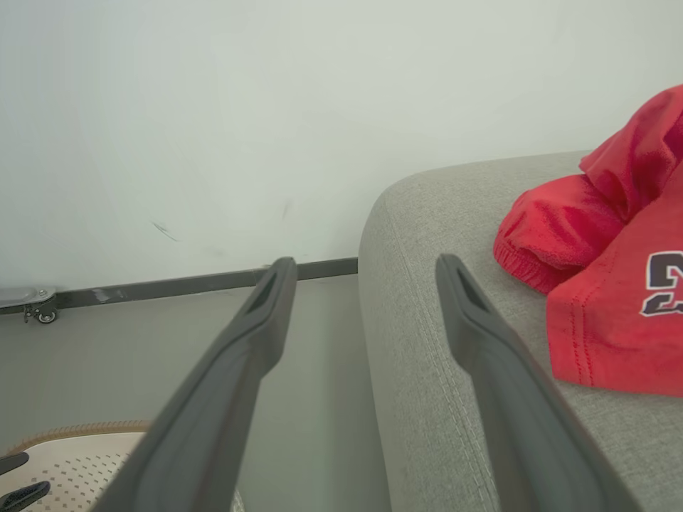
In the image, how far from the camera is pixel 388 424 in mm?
287

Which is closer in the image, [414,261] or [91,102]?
[414,261]

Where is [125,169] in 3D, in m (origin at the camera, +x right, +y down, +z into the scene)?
(-0.426, -0.171, 0.710)

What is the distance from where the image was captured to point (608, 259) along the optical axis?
176 millimetres

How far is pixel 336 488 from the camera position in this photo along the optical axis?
19.21 inches

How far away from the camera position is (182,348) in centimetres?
73.5

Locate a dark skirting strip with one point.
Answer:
[176,284]

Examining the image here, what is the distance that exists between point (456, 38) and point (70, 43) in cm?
63.6

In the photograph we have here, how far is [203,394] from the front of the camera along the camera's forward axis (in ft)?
0.22

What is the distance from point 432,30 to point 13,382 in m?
1.04

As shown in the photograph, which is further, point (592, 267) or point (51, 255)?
point (51, 255)

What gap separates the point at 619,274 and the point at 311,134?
611mm

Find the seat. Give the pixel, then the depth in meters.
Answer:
[462, 397], 0.212 meters

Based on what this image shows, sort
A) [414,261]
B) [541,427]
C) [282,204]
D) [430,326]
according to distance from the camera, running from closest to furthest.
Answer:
[541,427]
[430,326]
[414,261]
[282,204]

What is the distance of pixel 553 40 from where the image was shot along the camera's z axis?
0.59 metres

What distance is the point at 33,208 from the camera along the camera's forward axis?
2.422ft

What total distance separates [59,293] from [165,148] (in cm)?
48.4

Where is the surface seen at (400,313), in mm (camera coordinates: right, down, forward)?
(53, 51, 309)

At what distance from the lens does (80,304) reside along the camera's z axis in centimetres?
86.8
